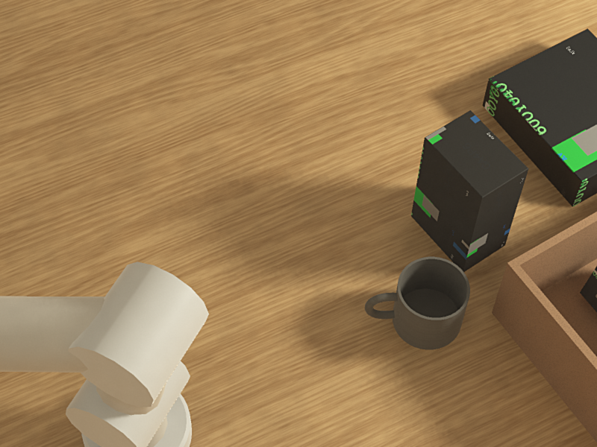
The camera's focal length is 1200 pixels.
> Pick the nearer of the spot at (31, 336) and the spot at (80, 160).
spot at (31, 336)
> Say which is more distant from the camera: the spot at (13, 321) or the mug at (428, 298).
mug at (428, 298)
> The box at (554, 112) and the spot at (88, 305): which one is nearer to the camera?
spot at (88, 305)
